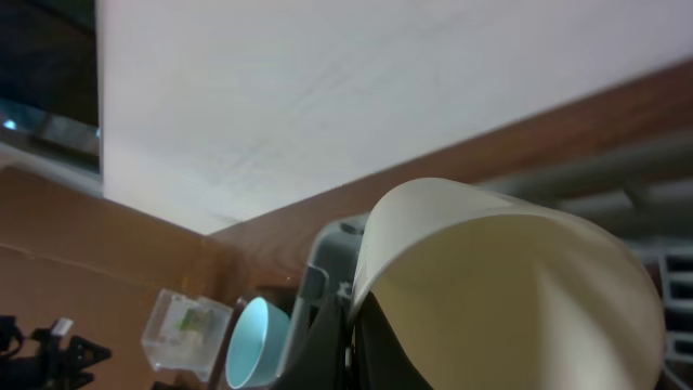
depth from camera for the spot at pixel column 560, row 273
4.6 in
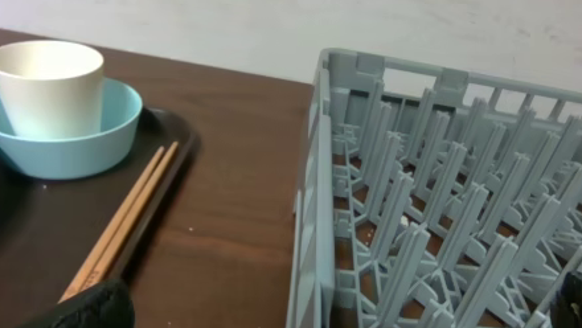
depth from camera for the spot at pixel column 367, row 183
16.0 in
